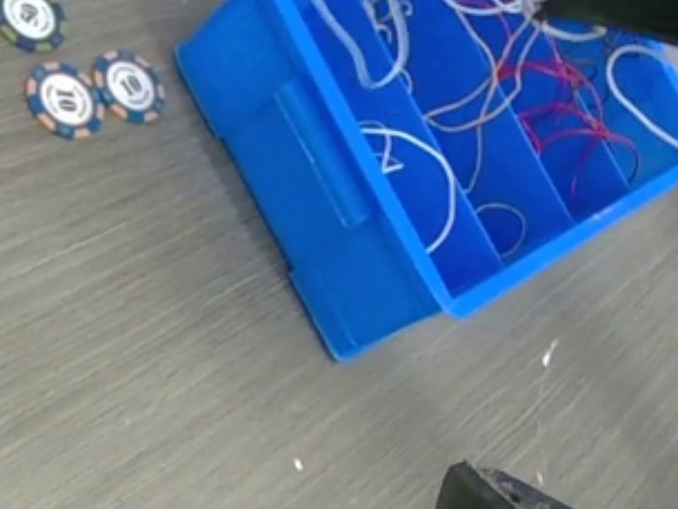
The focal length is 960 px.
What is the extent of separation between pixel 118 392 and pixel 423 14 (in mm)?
323

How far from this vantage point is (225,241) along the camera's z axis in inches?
19.48

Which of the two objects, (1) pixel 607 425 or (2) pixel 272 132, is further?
(1) pixel 607 425

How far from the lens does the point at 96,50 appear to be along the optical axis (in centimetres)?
48.7

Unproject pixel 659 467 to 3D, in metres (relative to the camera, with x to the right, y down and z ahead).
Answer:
(0.215, 0.147, 0.679)

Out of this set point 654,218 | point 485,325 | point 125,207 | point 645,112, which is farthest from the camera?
point 654,218

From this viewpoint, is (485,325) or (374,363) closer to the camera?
(374,363)

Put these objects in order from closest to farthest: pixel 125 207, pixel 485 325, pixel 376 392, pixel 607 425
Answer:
pixel 125 207, pixel 376 392, pixel 485 325, pixel 607 425

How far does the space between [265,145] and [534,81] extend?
229mm

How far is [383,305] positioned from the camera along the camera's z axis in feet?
1.591

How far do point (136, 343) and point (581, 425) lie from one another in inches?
12.95

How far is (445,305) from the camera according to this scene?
1.492 ft

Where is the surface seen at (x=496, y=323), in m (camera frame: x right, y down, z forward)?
(0.096, 0.044, 0.620)

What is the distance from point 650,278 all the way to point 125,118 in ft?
1.485

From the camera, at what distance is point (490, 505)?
128mm

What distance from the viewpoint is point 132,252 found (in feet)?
1.486

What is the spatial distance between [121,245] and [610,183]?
1.167ft

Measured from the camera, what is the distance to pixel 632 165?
2.416 feet

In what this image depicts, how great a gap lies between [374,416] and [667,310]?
0.340 m

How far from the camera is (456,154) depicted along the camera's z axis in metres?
0.629

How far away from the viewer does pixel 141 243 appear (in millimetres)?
458

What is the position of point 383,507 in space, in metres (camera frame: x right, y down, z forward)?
(0.023, 0.132, 0.496)

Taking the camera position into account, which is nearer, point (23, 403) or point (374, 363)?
point (23, 403)
